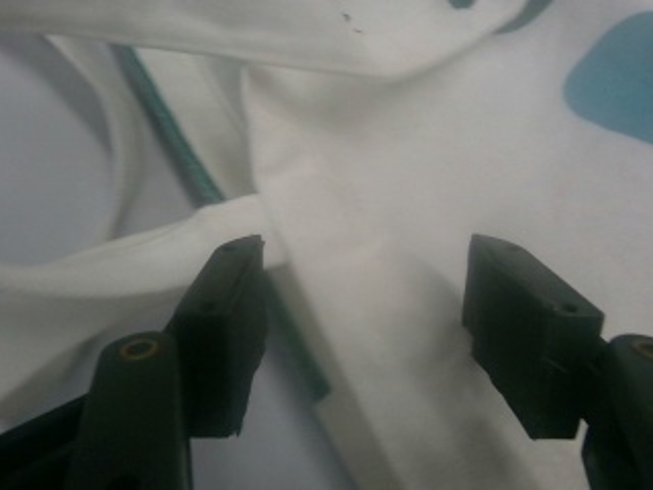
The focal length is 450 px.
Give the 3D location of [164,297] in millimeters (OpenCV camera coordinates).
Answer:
(-45, 14, 123)

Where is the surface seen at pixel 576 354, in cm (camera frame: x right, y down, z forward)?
(4.0, 1.7, 7.1)

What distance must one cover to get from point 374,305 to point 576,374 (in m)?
0.055

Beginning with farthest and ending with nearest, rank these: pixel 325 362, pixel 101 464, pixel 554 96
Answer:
1. pixel 554 96
2. pixel 325 362
3. pixel 101 464

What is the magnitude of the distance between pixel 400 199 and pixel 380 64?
0.057 m

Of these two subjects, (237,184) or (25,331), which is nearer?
(25,331)

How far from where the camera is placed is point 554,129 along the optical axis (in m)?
0.169

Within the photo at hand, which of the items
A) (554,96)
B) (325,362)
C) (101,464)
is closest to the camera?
(101,464)

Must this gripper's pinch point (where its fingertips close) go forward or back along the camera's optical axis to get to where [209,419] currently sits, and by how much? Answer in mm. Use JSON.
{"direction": "back", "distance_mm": 38}

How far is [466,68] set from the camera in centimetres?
18.2

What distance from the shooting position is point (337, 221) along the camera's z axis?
137 mm

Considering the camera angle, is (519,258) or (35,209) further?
(35,209)

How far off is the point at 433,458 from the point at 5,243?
15.8 cm

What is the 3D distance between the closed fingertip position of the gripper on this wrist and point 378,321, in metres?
0.015

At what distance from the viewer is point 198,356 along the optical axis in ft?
0.234

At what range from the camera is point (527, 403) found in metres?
0.079

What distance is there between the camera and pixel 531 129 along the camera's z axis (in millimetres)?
169

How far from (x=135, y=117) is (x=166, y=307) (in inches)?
3.29

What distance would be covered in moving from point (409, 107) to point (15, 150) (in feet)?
0.507

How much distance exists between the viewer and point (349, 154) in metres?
0.164

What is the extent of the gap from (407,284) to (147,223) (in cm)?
9.6

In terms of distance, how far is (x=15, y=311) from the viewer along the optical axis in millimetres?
126

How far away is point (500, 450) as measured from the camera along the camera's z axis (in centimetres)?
10.0

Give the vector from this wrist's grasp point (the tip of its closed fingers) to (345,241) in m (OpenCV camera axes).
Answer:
(-0.003, -0.007, 0.020)

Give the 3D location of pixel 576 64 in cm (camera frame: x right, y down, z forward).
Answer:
(10.1, -7.3, 17.7)

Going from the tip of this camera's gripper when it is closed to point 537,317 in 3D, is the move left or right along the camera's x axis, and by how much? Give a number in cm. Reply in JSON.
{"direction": "right", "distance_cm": 2.7}

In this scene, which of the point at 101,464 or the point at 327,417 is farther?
the point at 327,417
